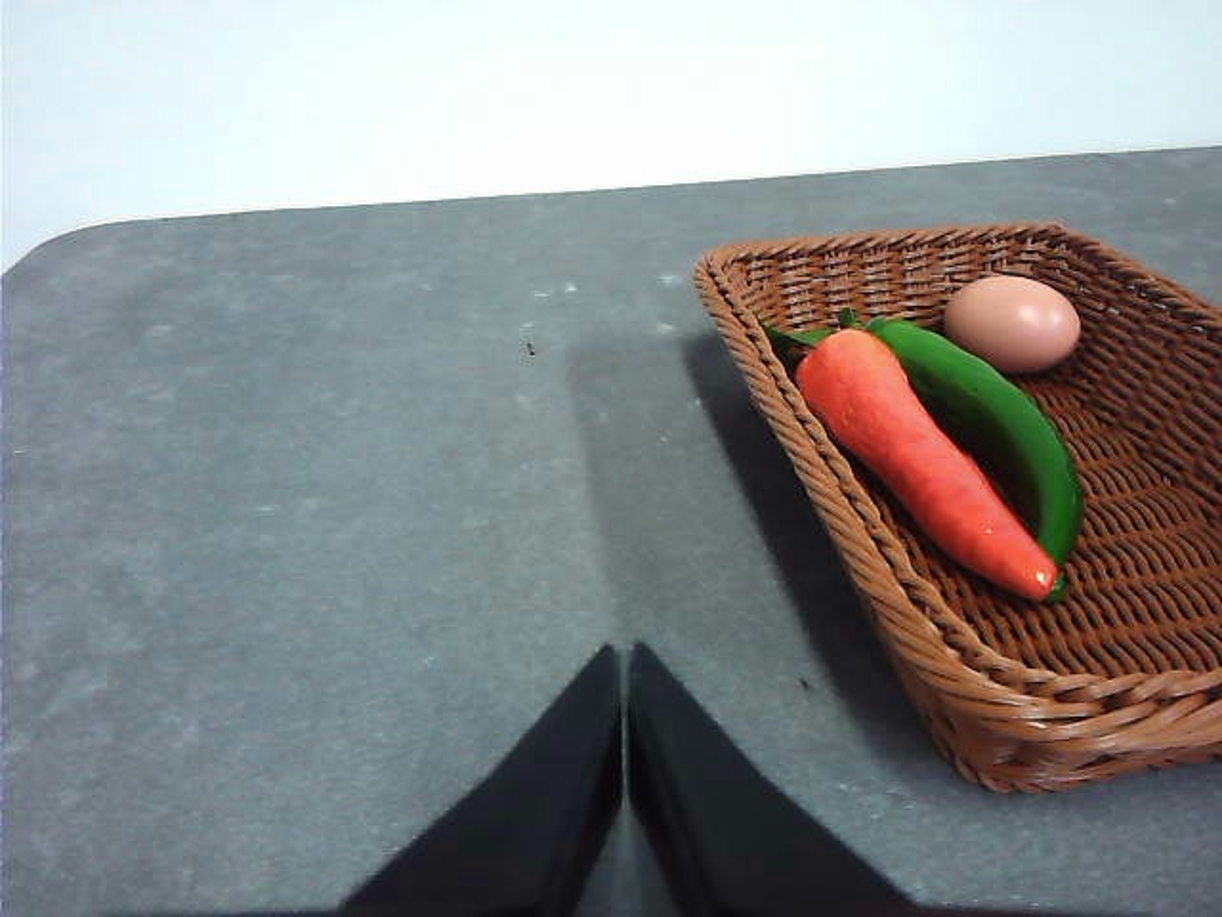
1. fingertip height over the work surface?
12.1 centimeters
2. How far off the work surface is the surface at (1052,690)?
6.6 centimeters
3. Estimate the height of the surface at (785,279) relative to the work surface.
4.9 centimeters
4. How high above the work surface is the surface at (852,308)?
3.2 centimeters
